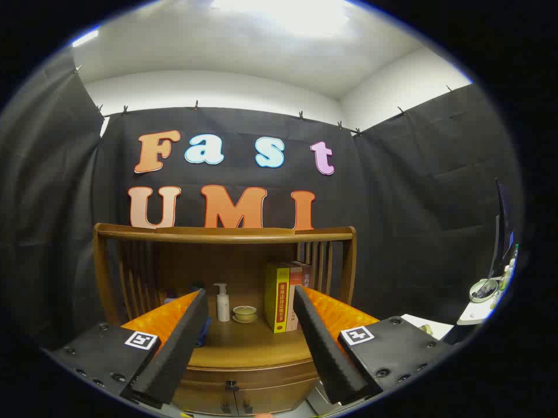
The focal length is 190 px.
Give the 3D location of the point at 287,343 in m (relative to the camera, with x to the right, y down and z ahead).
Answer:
(0.050, 0.487, 0.461)

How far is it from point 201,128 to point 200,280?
3.356 feet

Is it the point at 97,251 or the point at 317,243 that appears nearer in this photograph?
the point at 97,251

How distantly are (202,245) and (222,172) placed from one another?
53.7 centimetres

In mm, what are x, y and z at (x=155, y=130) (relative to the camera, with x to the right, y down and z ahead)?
(-760, -595, 932)

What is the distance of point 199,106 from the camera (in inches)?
43.72

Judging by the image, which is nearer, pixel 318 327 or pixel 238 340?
pixel 318 327

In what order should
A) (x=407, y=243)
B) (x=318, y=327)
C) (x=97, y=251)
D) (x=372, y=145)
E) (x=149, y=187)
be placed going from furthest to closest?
(x=372, y=145), (x=407, y=243), (x=149, y=187), (x=97, y=251), (x=318, y=327)

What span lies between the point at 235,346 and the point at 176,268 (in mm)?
403

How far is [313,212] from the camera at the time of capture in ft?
3.90

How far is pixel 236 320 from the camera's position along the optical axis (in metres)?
0.59

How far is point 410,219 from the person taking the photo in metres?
1.13

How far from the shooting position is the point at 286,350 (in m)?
0.41

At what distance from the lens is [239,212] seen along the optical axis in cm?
101.4

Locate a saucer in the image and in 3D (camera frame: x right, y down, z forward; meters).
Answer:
(243,322), at (-0.115, 0.491, 0.588)

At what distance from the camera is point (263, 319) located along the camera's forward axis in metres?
0.64

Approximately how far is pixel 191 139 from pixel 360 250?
4.694 ft

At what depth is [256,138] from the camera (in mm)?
1156
